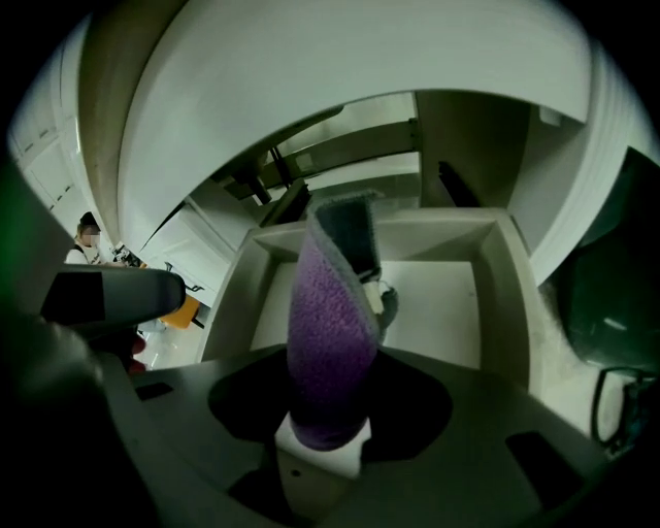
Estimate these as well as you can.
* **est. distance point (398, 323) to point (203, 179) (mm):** 184
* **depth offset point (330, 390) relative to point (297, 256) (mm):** -113
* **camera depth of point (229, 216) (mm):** 156
